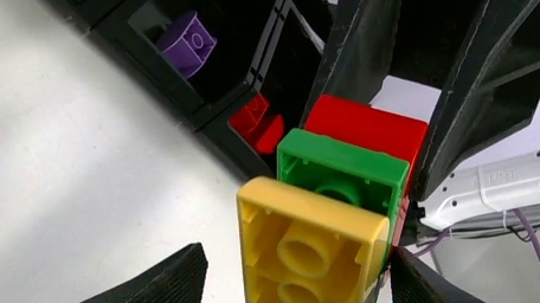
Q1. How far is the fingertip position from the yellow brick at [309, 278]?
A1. 32 millimetres

